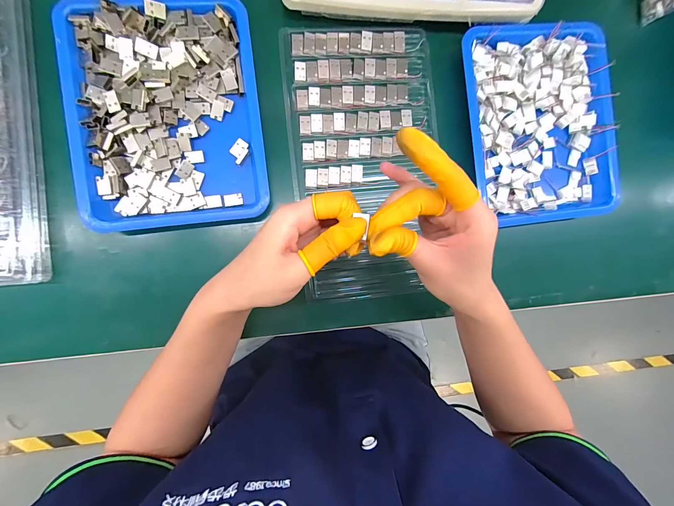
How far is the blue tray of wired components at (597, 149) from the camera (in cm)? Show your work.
Endpoints: (531, 23), (553, 221)
Physical size ≈ 22.8 cm
Apparent size = √((553 − 531)² + (221 − 23)²) = 199 px
Focal length ≈ 310 px
Depth = focal length × physical size ÷ apparent size = 310 × 22.8 ÷ 199 = 35.5 cm
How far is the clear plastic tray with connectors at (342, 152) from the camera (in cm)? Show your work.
Endpoints: (347, 27), (375, 298)
Physical size ≈ 29.9 cm
Apparent size = √((375 − 347)² + (298 − 27)²) = 272 px
Depth = focal length × physical size ÷ apparent size = 310 × 29.9 ÷ 272 = 34.1 cm
